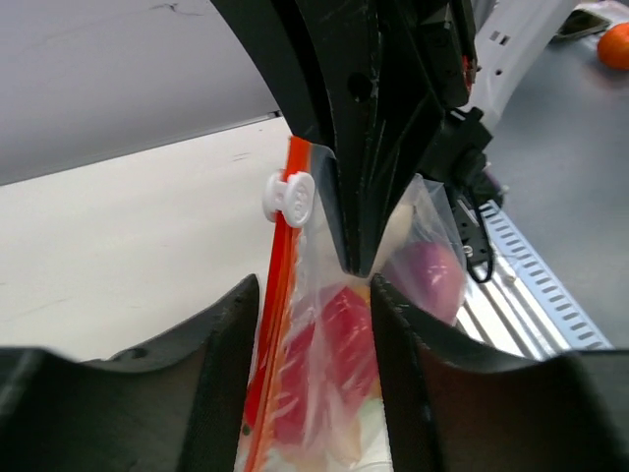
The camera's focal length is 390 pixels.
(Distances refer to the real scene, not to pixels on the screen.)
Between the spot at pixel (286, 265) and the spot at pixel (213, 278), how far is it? Approx. 33.3 centimeters
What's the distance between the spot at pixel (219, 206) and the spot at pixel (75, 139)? Approx. 27.3 centimeters
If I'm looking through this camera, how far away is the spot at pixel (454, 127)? Approx. 35.7 centimeters
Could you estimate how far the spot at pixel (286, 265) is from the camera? Approx. 12.3 centimeters
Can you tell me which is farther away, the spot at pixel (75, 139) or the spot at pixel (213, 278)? The spot at pixel (75, 139)
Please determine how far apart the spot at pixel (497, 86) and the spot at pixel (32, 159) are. Approx. 63.2 centimeters
